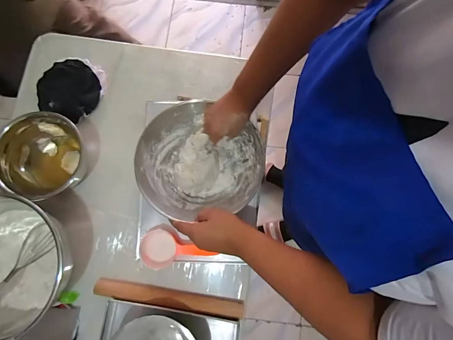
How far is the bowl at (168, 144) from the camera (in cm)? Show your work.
Edges: (133, 161), (265, 161)
Physical size ≈ 26.8 cm
Apparent size = 265 - 133 = 132 px
Focal length ≈ 280 px
Distance from the camera = focal length · physical size / apparent size = 280 · 26.8 / 132 = 56.8 cm
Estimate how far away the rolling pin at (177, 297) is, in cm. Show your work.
Edges: (94, 285), (243, 311)
Physical size ≈ 30.6 cm
Apparent size = √((243 - 94)² + (311 - 285)²) = 151 px
Distance from the camera = focal length · physical size / apparent size = 280 · 30.6 / 151 = 56.7 cm
